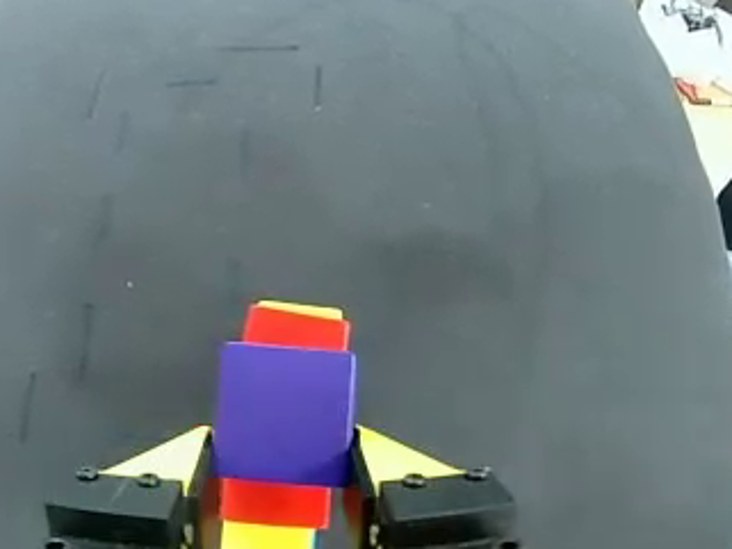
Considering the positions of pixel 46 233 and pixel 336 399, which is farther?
pixel 46 233

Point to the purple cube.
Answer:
[288, 411]

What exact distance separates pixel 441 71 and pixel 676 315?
24.8 centimetres

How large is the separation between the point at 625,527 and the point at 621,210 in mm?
215

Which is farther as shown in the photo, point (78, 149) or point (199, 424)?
point (78, 149)

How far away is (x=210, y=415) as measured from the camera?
23.6 centimetres

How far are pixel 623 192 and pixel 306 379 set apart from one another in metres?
0.312

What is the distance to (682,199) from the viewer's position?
0.329 m

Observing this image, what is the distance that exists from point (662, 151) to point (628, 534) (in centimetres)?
29.1

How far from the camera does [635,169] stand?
12.96 inches

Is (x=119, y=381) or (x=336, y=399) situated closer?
(x=336, y=399)

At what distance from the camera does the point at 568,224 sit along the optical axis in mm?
304

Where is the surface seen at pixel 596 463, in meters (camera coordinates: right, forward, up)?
(0.145, 0.255, -0.115)

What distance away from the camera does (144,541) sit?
2.56 inches

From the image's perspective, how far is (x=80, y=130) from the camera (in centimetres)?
27.9

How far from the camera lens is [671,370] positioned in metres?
0.281

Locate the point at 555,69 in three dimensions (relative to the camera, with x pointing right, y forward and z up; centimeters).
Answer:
(16.3, 35.1, 16.4)

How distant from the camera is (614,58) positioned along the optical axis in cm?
37.0
